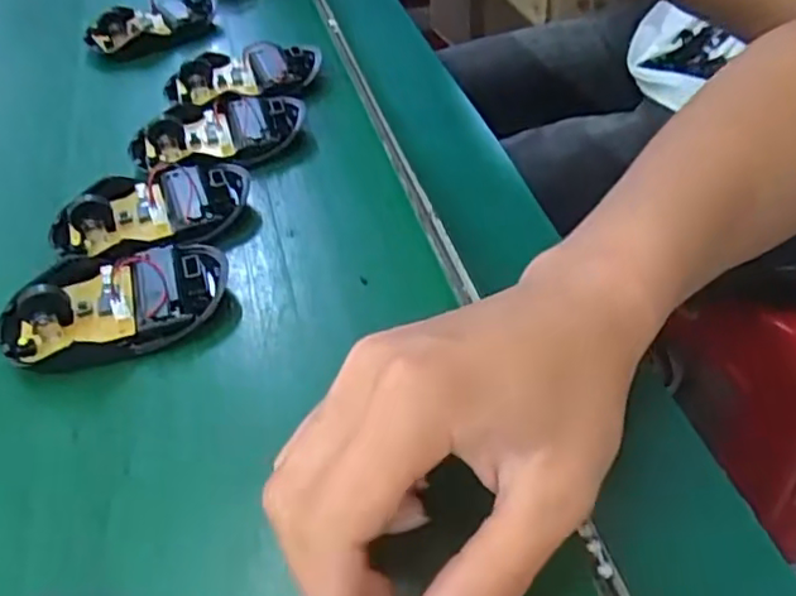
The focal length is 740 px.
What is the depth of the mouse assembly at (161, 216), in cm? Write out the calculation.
Endpoints: (52, 223), (248, 195)
Actual size ~ 9.8 cm
Size in pixels = sqrt((248 - 52)**2 + (223 - 195)**2) = 198 px
Distance from the camera = focal length * actual size / size in pixels = 740 * 9.8 / 198 = 36.6 cm
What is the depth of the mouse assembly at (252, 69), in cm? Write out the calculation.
Endpoints: (167, 81), (321, 62)
Actual size ~ 9.6 cm
Size in pixels = sqrt((321 - 167)**2 + (81 - 62)**2) = 155 px
Distance from the camera = focal length * actual size / size in pixels = 740 * 9.6 / 155 = 45.8 cm
